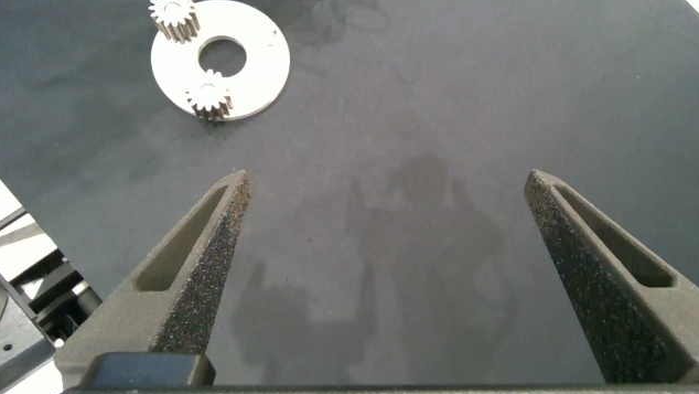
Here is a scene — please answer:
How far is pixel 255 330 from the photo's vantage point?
1.085 ft

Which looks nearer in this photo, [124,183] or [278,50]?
[124,183]

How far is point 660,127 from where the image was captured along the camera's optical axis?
0.448 meters

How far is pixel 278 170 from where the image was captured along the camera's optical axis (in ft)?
1.199

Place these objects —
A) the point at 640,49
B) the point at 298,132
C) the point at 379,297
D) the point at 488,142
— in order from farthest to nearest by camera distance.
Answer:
the point at 640,49 > the point at 488,142 > the point at 298,132 > the point at 379,297

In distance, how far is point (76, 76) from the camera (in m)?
0.358

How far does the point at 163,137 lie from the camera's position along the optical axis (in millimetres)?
356

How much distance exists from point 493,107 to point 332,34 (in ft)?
0.673

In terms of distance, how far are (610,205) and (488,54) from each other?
230 millimetres

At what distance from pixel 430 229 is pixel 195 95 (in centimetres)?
27.2

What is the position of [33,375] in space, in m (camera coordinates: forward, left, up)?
(0.330, 0.288, -0.163)

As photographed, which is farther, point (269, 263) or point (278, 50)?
point (278, 50)

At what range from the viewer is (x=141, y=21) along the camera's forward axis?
380mm

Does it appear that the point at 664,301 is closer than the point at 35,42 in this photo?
Yes

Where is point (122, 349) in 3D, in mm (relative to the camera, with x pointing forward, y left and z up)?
(66, 42, -28)

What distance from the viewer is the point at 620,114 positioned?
1.453ft

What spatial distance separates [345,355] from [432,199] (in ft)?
0.591

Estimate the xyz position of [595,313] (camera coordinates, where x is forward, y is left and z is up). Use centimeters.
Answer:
(8.7, -6.1, -2.9)

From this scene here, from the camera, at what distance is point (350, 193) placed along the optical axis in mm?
371

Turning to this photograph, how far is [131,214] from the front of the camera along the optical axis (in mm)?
336

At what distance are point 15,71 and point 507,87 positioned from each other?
519mm

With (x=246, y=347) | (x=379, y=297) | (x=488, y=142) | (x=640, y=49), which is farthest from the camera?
(x=640, y=49)

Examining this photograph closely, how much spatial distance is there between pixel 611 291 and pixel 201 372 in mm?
88
